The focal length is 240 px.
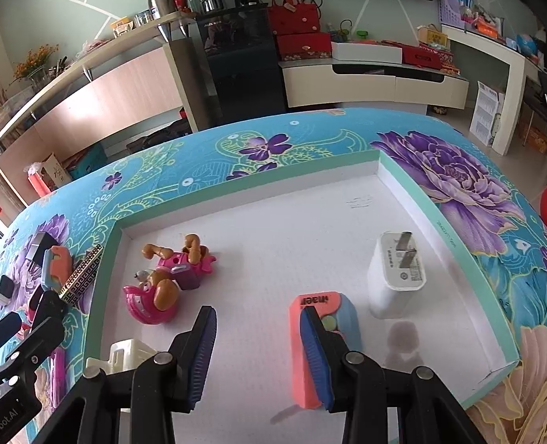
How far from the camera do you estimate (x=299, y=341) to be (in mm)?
123

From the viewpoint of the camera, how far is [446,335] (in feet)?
0.405

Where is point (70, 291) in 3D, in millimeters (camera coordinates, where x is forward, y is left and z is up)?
(184, 215, -68)

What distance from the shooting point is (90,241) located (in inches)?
9.75

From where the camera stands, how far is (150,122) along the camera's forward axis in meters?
1.384

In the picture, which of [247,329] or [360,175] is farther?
[360,175]

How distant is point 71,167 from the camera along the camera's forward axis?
113.6cm

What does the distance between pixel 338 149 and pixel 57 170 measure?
61.89 inches

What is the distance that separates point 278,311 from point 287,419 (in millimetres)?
74

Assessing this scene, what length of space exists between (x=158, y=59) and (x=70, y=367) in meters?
1.394

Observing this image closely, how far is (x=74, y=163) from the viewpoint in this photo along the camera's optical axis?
1161 millimetres

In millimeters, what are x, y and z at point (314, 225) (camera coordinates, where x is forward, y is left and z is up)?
(208, -35, -3)

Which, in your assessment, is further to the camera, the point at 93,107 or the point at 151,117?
the point at 151,117

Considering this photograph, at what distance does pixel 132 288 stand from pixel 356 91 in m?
1.378

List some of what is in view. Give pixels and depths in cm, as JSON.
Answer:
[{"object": "cream block", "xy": [126, 354], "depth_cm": 11.7}, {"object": "pink-and-blue stapler", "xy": [331, 315], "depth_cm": 13.2}, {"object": "pink toy pup", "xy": [166, 283], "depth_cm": 15.0}, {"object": "white plug charger", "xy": [396, 275], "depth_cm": 12.1}, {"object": "white tray", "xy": [456, 251], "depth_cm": 14.6}]

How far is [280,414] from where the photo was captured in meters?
0.111

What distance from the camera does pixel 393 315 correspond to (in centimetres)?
13.7
